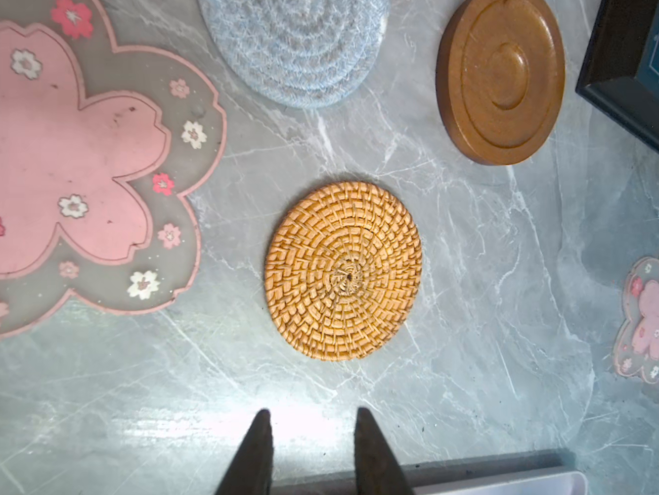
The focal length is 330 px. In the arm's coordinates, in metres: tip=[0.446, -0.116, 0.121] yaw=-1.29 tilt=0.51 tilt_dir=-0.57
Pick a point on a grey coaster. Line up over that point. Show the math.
Grey coaster: at (294, 5)
Where the gripper would land: (245, 308)
Offset right in the image ≈ 0.027 m
Offset up in the image ≈ 0.151 m
Image right, in the arm's axes = (cos(yaw), sin(yaw)) = (cos(-1.29), sin(-1.29)) = (0.277, -0.961)
Image up, in the arm's axes = (-sin(yaw), cos(yaw)) = (0.961, 0.277)
Move = offset right × image right + offset up × image up = 0.027 × (0.277, -0.961) + 0.151 × (0.961, 0.277) = (0.153, 0.016) m
New position = tip + move = (0.446, -0.116) + (0.153, 0.016) = (0.599, -0.100) m
Distance to move = √(0.153² + 0.016²) = 0.154 m
Lined up before the move (within 0.02 m)? 0.154 ≥ 0.02, so no
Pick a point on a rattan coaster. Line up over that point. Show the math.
Rattan coaster: at (343, 257)
Where the gripper would land: (245, 308)
Offset right in the image ≈ 0.059 m
Offset up in the image ≈ 0.025 m
Image right, in the arm's axes = (cos(yaw), sin(yaw)) = (cos(-1.29), sin(-1.29)) = (0.277, -0.961)
Image up, in the arm's axes = (-sin(yaw), cos(yaw)) = (0.961, 0.277)
Move = offset right × image right + offset up × image up = 0.059 × (0.277, -0.961) + 0.025 × (0.961, 0.277) = (0.040, -0.050) m
New position = tip + move = (0.446, -0.116) + (0.040, -0.050) = (0.486, -0.166) m
Distance to move = √(0.040² + (-0.050)²) = 0.064 m
Lined up before the move (within 0.02 m)? 0.064 ≥ 0.02, so no
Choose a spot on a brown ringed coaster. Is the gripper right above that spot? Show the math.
Brown ringed coaster: at (502, 74)
Where the gripper would land: (245, 308)
Offset right in the image ≈ 0.177 m
Offset up in the image ≈ 0.136 m
Image right, in the arm's axes = (cos(yaw), sin(yaw)) = (cos(-1.29), sin(-1.29)) = (0.277, -0.961)
Image up, in the arm's axes = (-sin(yaw), cos(yaw)) = (0.961, 0.277)
Move = offset right × image right + offset up × image up = 0.177 × (0.277, -0.961) + 0.136 × (0.961, 0.277) = (0.180, -0.132) m
New position = tip + move = (0.446, -0.116) + (0.180, -0.132) = (0.626, -0.248) m
Distance to move = √(0.180² + (-0.132)²) = 0.223 m
Lined up (within 0.02 m)? 0.223 ≥ 0.02, so no
